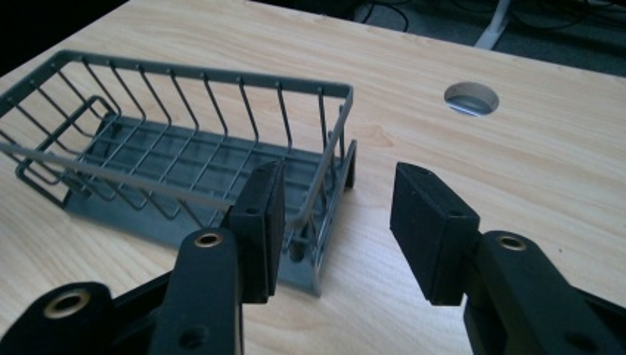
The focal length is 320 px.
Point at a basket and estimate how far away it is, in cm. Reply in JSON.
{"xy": [138, 138], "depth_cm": 27.3}
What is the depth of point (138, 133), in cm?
27.5
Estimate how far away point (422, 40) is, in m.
0.374
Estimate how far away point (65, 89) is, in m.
0.388
